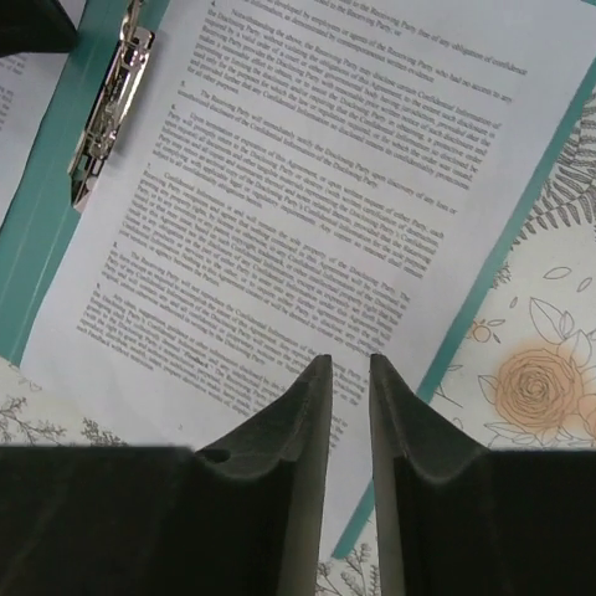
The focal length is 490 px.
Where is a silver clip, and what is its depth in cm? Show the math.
Pixel: (128, 62)
Edge pixels: (75, 206), (140, 26)
Size in pixels = √((140 − 75)² + (206 − 26)²) = 191 px
Real size ≈ 10.7 cm
Distance = focal length × real size / size in pixels = 490 × 10.7 / 191 = 27.5 cm
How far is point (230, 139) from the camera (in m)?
0.26
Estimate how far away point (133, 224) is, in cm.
27.4
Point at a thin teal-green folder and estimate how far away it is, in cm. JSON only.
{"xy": [40, 222], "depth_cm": 28.6}
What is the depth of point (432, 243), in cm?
24.3
